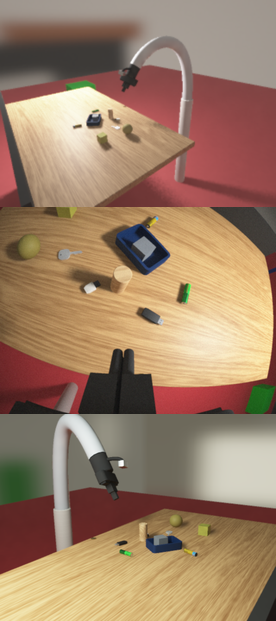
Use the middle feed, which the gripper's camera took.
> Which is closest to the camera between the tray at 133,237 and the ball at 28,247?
The ball.
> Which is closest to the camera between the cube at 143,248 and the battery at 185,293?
The cube.
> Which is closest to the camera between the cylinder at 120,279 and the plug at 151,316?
The cylinder.
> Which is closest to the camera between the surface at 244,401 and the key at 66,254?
The key at 66,254.
